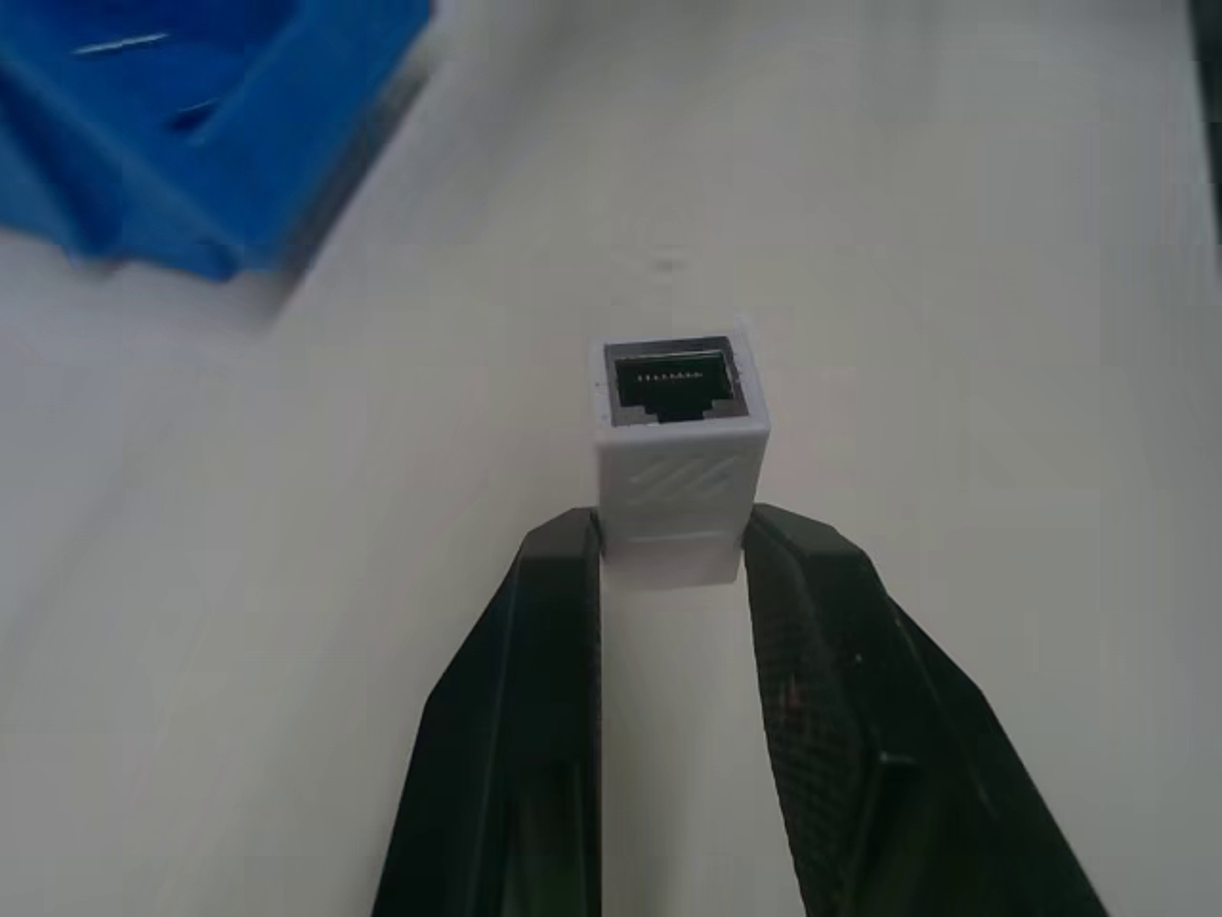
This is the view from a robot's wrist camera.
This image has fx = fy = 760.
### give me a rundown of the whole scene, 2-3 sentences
Two dark gripper fingers come up from the bottom of the view and hold a small white block with an Ethernet-style socket facing up. Behind it is a plain, pale surface. Part of a bright blue object with a folded, fabric-like look is blurred in the top left corner.

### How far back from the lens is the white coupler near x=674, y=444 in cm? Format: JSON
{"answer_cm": 8.3}

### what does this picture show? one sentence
A gripper with black fingers is holding a small white network-type coupler over a pale surface, with something blue in the upper left.

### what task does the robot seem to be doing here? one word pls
Grasping

